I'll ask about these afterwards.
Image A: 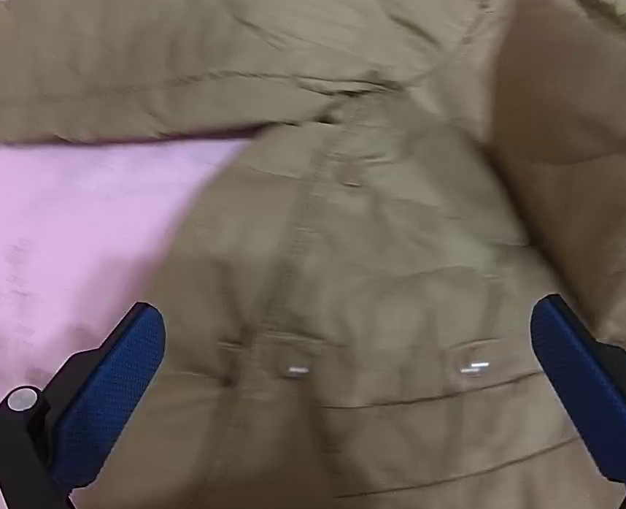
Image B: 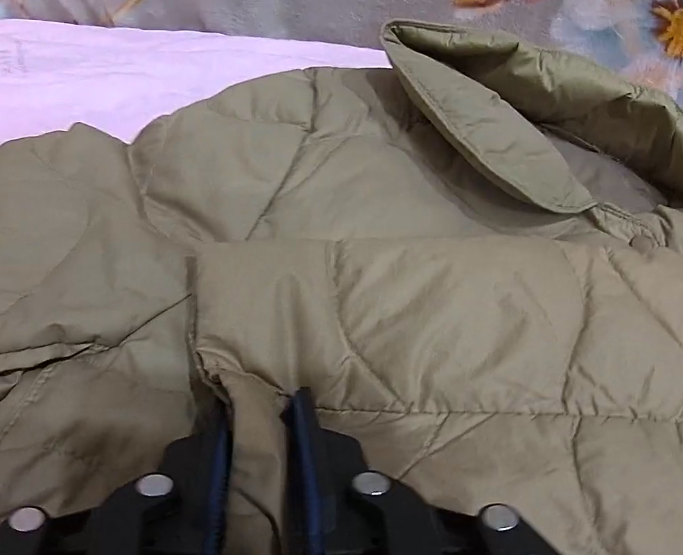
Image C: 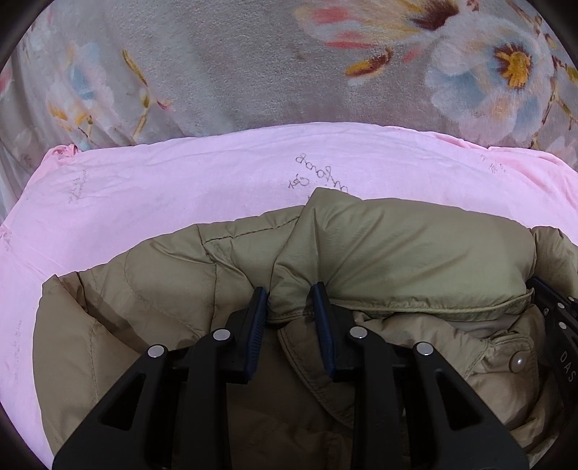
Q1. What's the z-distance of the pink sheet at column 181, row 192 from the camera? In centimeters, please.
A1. 17 centimetres.

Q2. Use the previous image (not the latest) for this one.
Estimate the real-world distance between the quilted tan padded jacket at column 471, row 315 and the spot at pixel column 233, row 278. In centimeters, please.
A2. 7 centimetres.

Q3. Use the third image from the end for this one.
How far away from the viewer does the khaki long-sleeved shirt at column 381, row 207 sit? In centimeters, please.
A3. 19 centimetres.

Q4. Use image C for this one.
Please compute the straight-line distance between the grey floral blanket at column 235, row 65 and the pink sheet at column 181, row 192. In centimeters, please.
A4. 15 centimetres.

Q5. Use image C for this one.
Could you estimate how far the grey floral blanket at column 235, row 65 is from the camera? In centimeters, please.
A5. 18 centimetres.

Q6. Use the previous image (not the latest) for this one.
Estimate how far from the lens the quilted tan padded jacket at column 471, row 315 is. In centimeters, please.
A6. 13 centimetres.

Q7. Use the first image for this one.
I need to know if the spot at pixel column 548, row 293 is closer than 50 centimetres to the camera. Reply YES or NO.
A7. YES.

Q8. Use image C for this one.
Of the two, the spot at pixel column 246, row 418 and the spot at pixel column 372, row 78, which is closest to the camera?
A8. The spot at pixel column 246, row 418.

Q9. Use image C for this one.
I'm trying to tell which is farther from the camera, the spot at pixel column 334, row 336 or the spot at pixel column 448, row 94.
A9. The spot at pixel column 448, row 94.

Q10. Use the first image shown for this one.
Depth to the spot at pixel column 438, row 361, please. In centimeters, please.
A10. 17 centimetres.

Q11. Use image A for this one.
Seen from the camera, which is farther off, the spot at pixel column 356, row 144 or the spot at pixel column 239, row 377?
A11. The spot at pixel column 356, row 144.

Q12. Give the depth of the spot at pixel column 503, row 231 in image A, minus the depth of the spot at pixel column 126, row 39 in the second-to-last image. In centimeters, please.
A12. -10 centimetres.

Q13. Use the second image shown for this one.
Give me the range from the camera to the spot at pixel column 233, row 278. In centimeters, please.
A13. 13 centimetres.

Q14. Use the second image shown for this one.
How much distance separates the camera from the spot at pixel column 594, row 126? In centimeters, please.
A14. 22 centimetres.

